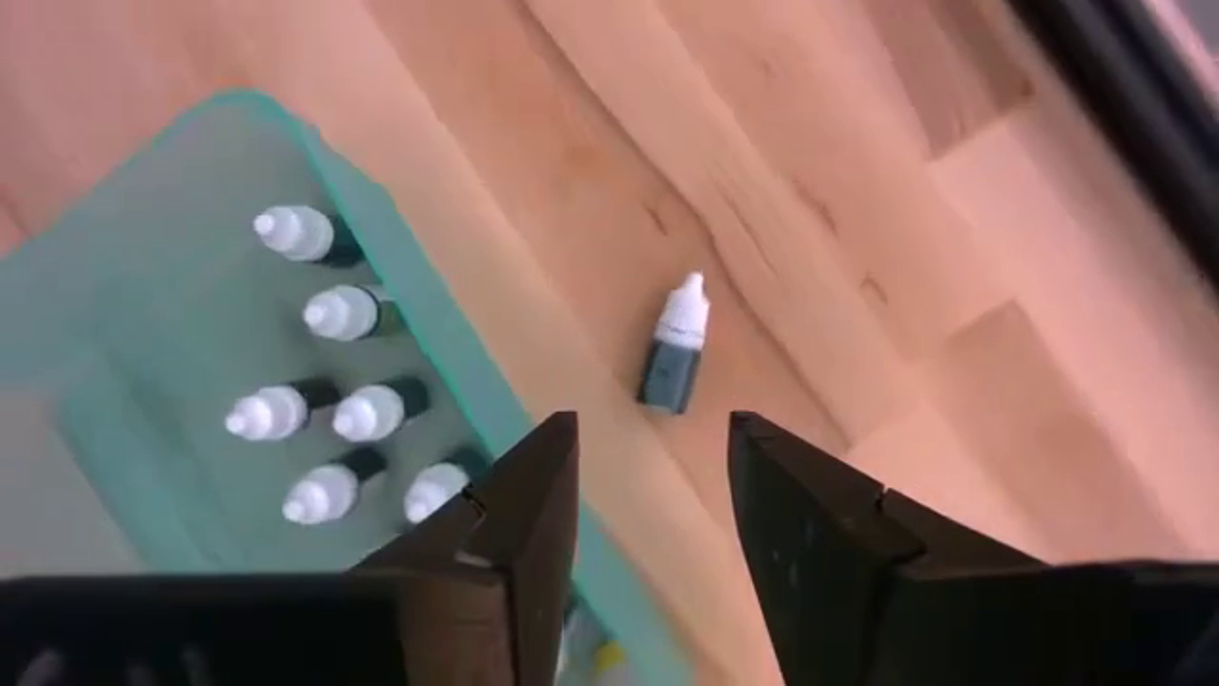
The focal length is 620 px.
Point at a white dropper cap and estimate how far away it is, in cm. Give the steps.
Position in the image: (688, 305)
Edge pixels: (678, 343), (696, 271)
Apparent size = sqrt((696 - 678)^2 + (343 - 271)^2) = 74 px
Actual size ≈ 2.6 cm
Distance from the camera = focal length * actual size / apparent size = 620 * 2.6 / 74 = 21.8 cm
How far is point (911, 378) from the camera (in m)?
0.219
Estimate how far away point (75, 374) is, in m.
0.247
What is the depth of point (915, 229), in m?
0.216
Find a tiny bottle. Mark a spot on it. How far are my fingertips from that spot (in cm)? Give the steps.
Where the fingertips would meet: pixel (665, 444), depth ≈ 10.9 cm
Tiny bottle: pixel (269, 416), depth ≈ 19.8 cm
Ahead = object depth - fingertip depth = 19.8 - 10.9 = 8.9 cm
Right of the fingertips ≈ -11.9 cm
Down from the fingertips ≈ 0.6 cm
Total distance = sqrt(ahead^2 + right^2 + down^2) = sqrt(8.9^2 + (-11.9)^2 + 0.6^2) = 14.9 cm
